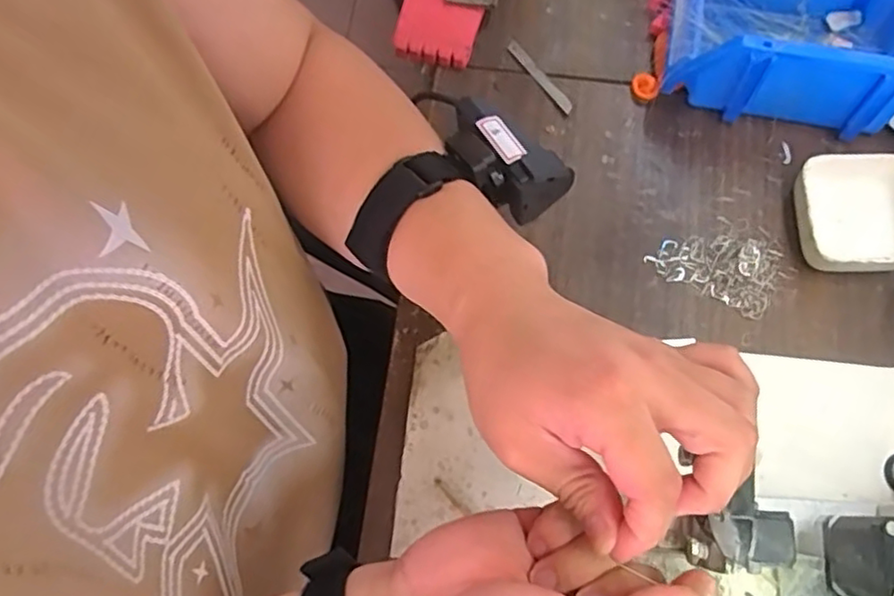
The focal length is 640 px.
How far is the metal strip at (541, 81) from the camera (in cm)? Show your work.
Edge pixels: (508, 42), (571, 112)
Physical size ≈ 7.4 cm
Size in pixels = √((571 - 508)² + (112 - 42)²) = 94 px
Depth = focal length · physical size / size in pixels = 640 · 7.4 / 94 = 50.4 cm
